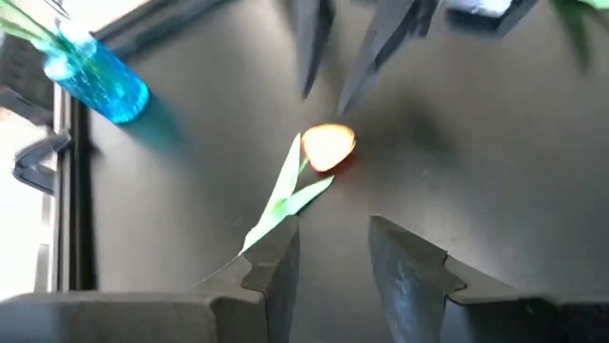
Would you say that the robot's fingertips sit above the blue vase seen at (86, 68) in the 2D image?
No.
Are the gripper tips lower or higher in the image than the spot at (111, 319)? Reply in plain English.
The gripper tips are higher in the image.
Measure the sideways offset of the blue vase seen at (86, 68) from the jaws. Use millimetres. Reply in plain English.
The lateral move that lines the hand up with the blue vase seen at (86, 68) is 233 millimetres left.
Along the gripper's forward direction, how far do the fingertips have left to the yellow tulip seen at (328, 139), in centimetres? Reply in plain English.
The yellow tulip seen at (328, 139) lies ahead of the gripper tips, along the gripper axis, by 14.7 centimetres.
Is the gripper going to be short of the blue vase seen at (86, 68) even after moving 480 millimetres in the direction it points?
No
